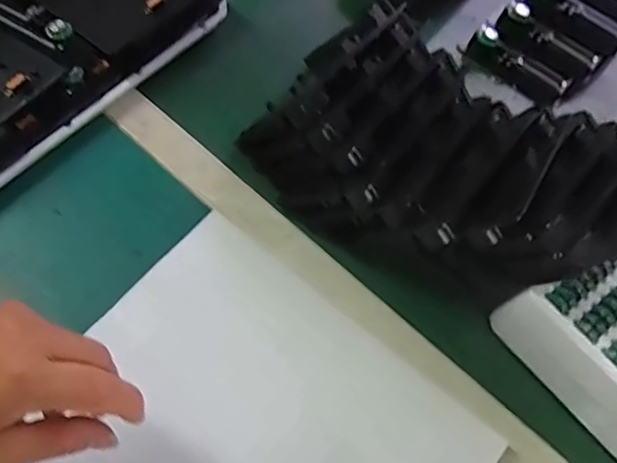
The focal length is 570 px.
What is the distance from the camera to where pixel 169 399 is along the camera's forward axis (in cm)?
40.3

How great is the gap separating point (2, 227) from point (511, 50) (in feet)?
1.627

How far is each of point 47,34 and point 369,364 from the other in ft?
1.206

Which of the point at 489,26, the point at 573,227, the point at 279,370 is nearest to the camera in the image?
the point at 573,227

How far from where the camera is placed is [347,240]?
0.445m

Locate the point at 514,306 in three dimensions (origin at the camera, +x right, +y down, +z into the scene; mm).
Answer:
(142, 54, 424)

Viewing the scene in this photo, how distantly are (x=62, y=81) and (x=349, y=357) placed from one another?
0.318 m

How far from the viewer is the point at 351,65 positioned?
449 millimetres

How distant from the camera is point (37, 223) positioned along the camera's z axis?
1.406 ft

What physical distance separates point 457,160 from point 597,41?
257 millimetres

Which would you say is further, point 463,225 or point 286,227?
point 286,227

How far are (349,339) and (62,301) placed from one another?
0.735ft

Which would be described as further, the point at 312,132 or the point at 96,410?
the point at 312,132

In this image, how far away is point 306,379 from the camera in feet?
1.427

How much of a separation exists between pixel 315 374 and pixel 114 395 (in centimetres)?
20.5

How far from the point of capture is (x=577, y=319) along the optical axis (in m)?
0.419

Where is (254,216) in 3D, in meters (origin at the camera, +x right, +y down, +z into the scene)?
(-0.046, -0.012, 0.458)

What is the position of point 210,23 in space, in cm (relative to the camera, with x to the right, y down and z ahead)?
(-9.5, -19.5, 53.9)

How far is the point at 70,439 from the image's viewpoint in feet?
0.853

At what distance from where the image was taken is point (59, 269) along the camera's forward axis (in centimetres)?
41.8

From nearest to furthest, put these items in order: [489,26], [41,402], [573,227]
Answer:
[41,402] < [573,227] < [489,26]

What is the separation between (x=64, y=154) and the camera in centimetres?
46.4
